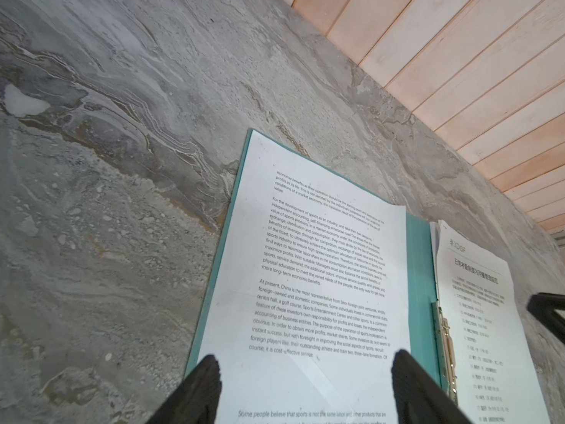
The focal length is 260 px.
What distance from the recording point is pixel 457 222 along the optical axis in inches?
15.67

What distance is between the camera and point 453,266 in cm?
34.1

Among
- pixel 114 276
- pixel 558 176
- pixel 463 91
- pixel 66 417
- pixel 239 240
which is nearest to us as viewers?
pixel 66 417

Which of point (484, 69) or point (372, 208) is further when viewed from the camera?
point (484, 69)

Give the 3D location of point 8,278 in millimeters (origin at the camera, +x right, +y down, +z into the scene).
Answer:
(-139, 32, 145)

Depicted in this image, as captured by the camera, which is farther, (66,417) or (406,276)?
(406,276)

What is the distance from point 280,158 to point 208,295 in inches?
5.44

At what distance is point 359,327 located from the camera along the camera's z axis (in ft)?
0.763

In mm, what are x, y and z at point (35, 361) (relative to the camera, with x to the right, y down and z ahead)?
(-122, 70, 138)

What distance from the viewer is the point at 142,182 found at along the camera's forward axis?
192 millimetres

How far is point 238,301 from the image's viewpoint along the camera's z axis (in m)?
0.192

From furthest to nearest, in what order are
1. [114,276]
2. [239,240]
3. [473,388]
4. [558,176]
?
[558,176]
[473,388]
[239,240]
[114,276]

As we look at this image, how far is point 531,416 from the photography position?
1.034 feet

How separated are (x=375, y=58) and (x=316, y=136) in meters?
0.241

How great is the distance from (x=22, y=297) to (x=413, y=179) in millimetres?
413

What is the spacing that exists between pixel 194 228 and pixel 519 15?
1.678ft

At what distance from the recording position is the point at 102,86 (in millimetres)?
204

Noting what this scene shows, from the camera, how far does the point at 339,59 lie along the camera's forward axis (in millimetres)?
385

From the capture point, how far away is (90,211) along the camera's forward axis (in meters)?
0.172

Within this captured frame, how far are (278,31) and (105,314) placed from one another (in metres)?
0.337

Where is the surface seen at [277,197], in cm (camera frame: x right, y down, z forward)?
(-0.3, -1.2, 24.1)

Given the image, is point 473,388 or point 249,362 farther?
point 473,388

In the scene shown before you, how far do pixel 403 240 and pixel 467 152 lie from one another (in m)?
0.374
